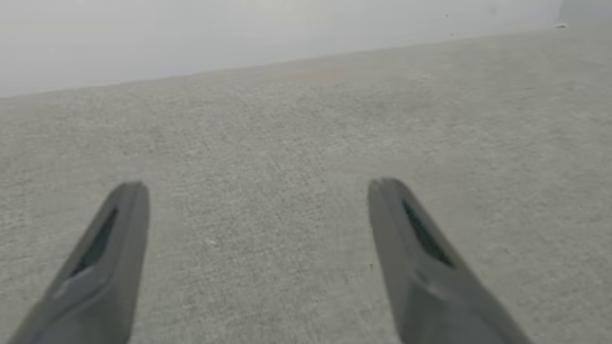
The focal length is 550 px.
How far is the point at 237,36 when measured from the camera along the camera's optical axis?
0.540m

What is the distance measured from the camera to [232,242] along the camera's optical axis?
22.0 cm

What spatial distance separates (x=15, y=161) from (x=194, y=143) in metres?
0.087

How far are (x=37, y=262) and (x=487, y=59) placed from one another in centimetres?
30.6

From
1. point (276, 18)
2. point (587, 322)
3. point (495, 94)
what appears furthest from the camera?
point (276, 18)

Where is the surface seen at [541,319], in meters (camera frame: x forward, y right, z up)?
(0.201, 0.080, -0.050)

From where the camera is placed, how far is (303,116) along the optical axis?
0.303 m

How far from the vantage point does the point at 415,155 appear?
0.276m

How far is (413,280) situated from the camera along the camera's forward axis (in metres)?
0.084

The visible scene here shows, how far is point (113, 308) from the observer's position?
2.93 inches

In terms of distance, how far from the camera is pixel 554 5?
2.380ft

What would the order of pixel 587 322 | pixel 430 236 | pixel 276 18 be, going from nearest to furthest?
1. pixel 430 236
2. pixel 587 322
3. pixel 276 18

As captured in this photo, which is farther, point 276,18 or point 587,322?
point 276,18

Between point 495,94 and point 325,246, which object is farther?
point 495,94

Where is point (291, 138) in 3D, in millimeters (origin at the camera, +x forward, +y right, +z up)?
(284, -7, 18)

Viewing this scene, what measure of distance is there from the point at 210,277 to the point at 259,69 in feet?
0.611

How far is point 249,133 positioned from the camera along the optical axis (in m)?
0.287

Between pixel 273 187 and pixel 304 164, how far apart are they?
2.3 cm

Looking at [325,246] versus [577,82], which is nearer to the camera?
[325,246]

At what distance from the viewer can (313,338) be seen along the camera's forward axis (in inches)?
7.37

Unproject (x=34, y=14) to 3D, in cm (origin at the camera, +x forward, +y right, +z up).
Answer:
(44.2, -23.0, 13.4)

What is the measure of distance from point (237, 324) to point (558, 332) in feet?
0.350

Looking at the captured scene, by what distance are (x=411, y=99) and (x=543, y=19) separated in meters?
0.503
